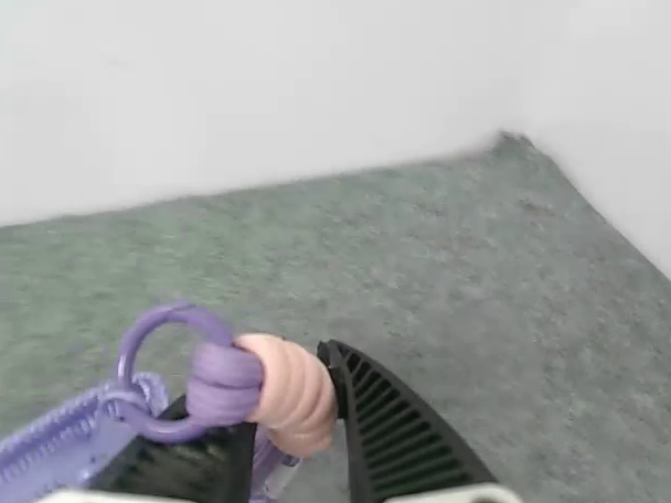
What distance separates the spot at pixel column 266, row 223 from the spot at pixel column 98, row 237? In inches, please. 5.3 in
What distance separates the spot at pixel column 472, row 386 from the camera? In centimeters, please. 33.7 cm
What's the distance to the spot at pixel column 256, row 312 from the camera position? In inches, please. 14.4 in
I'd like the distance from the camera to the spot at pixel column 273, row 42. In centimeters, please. 40.5 cm
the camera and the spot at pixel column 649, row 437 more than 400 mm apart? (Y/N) N
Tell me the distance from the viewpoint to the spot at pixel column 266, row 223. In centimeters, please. 42.4 cm
